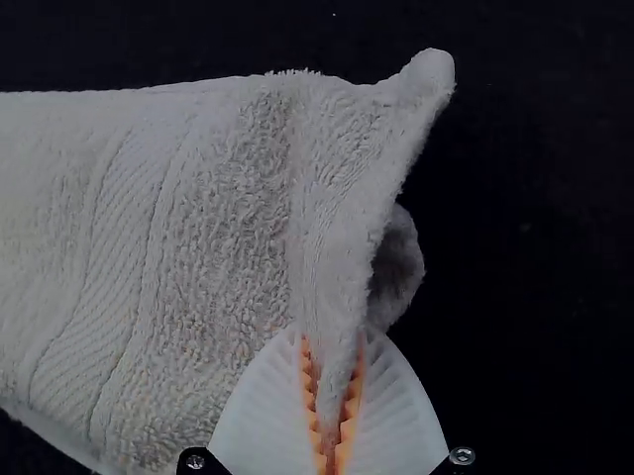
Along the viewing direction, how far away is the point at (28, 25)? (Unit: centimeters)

21.0

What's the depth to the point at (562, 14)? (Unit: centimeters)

14.5

